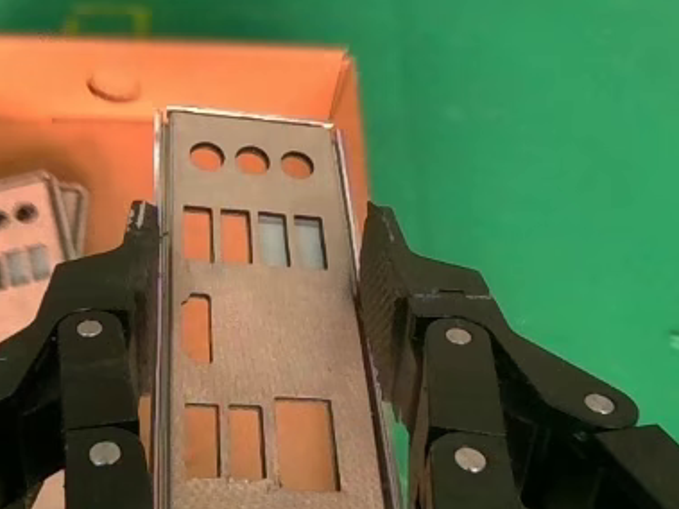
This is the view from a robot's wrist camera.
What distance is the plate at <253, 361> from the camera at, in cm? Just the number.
15.2

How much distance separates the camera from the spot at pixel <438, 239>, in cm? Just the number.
27.7

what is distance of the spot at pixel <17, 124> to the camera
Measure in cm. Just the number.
26.6

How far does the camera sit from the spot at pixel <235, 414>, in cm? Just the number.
14.4

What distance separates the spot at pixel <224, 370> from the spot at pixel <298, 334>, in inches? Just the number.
0.7

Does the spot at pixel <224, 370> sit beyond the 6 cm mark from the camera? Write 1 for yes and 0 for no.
1

